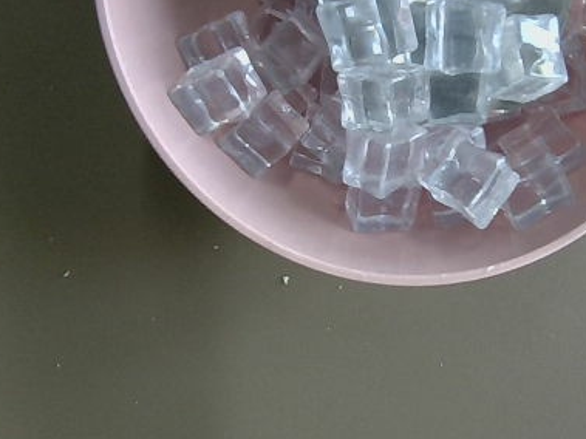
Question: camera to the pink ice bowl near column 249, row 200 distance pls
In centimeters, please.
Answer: About 25.4 centimeters.

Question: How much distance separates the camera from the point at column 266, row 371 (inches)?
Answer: Around 13.4 inches.

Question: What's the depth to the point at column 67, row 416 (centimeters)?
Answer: The depth is 34.7 centimeters.

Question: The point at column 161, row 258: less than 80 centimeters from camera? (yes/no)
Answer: yes

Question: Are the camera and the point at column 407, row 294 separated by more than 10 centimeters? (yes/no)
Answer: yes

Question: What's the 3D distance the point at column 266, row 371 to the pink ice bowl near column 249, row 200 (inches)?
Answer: 4.6 inches

